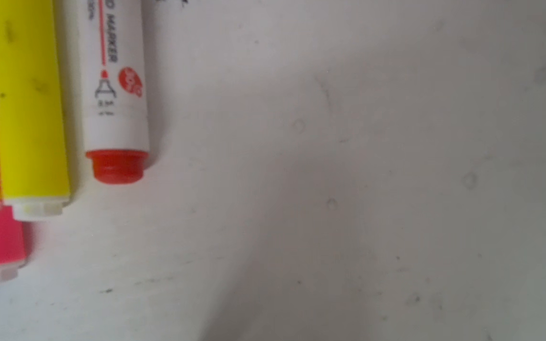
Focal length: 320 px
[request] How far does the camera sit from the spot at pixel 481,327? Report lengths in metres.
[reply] 0.091 m
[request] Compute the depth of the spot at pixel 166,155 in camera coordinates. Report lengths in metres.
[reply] 0.096 m
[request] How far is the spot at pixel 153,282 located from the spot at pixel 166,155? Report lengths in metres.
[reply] 0.036 m
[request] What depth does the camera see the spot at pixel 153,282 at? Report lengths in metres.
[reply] 0.094 m
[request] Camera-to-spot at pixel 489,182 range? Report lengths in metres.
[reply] 0.094 m
